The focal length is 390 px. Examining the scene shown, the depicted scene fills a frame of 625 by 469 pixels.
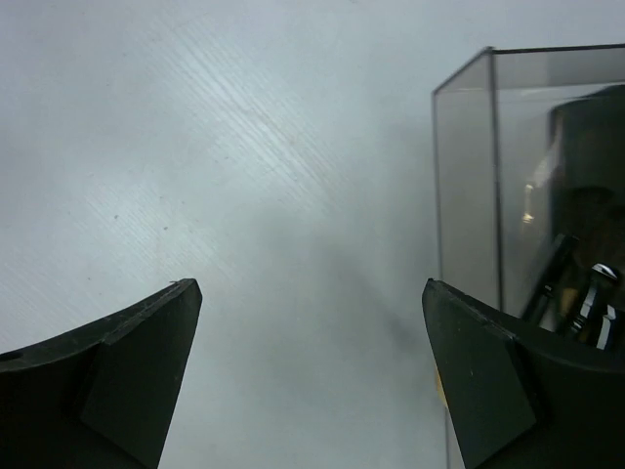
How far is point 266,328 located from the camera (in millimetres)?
319

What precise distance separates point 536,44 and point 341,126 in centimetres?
17.7

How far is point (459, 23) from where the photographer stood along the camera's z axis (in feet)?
1.008

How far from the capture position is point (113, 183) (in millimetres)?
299

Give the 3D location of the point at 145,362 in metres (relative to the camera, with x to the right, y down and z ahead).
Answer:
(-0.044, 0.035, 0.103)

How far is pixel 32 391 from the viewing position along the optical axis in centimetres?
6.2

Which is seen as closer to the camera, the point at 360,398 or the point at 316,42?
the point at 316,42

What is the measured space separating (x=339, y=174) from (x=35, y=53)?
248 millimetres

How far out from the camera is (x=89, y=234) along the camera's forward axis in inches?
11.86

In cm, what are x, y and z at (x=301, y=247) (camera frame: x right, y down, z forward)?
(-0.6, 1.2, 31.5)

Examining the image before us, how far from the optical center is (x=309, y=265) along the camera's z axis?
1.039ft

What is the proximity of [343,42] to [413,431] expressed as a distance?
1.094 feet

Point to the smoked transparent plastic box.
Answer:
(469, 176)

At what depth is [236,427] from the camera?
0.325 metres

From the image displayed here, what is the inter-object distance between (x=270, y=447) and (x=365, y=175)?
0.245m

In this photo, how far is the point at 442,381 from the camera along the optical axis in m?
0.126

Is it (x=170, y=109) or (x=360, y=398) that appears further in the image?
(x=360, y=398)
